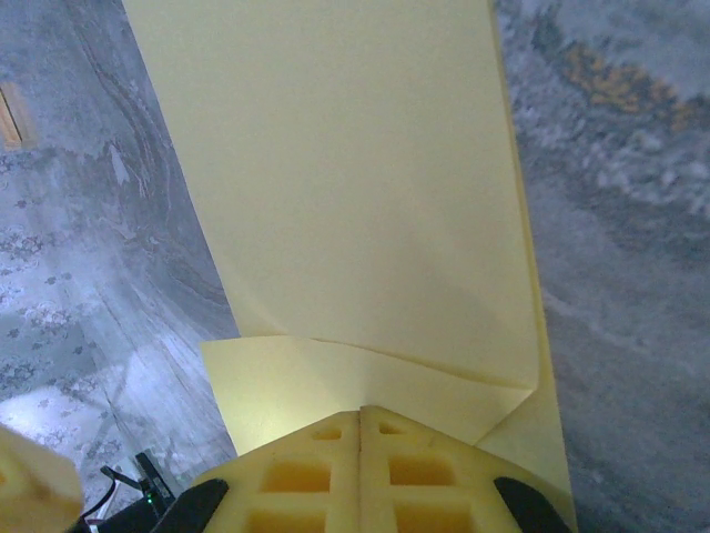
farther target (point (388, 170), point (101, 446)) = point (101, 446)
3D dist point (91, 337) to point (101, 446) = 25 cm
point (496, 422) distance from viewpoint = 7 cm
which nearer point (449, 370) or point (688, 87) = point (688, 87)
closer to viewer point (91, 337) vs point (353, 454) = point (353, 454)
